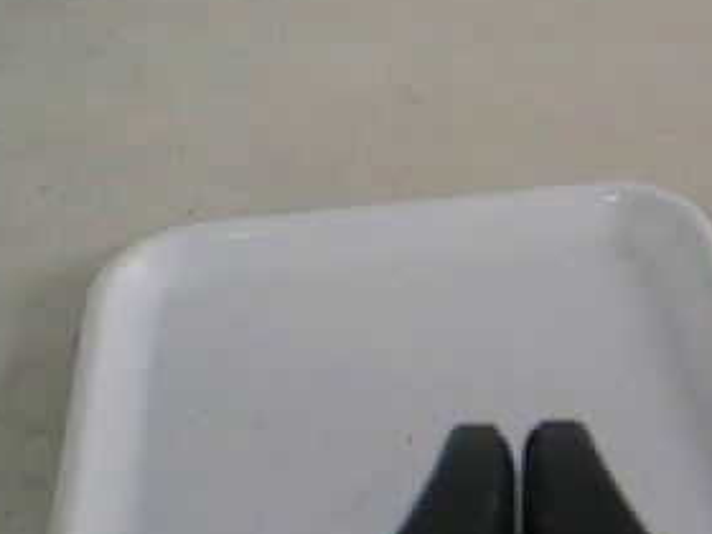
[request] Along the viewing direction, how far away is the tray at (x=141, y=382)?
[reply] Roughly 37.5 centimetres
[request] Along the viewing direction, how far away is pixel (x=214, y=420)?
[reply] Roughly 36.2 centimetres
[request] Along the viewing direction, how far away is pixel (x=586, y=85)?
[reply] Roughly 48.1 centimetres
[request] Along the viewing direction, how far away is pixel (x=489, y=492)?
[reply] Roughly 10.1 centimetres
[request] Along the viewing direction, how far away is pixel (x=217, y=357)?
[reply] Roughly 38.1 centimetres
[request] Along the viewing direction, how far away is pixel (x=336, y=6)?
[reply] Roughly 54.1 centimetres
